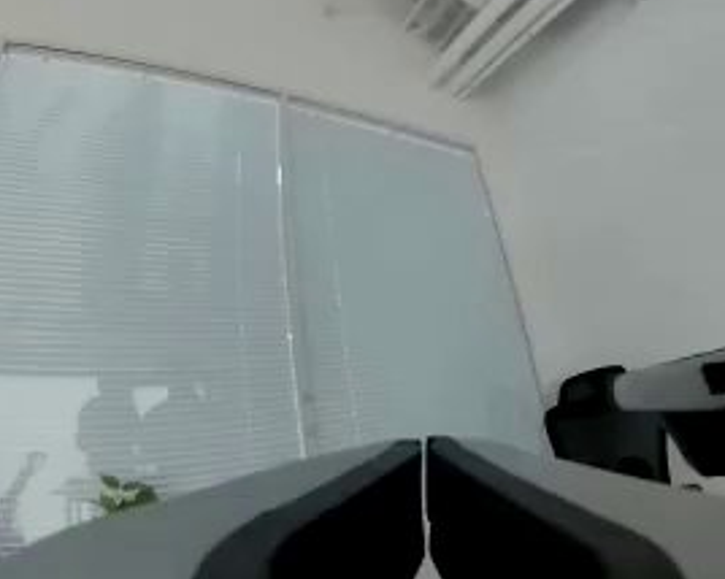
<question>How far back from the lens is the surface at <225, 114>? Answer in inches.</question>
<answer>57.4 inches</answer>
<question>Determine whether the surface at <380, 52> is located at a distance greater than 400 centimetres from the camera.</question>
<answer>No</answer>
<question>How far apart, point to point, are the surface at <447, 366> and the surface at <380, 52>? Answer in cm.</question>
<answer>165.0 centimetres</answer>
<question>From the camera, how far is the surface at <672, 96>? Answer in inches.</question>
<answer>53.1 inches</answer>
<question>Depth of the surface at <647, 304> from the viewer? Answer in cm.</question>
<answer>142.9 centimetres</answer>
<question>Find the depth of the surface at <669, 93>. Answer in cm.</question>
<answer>136.0 centimetres</answer>
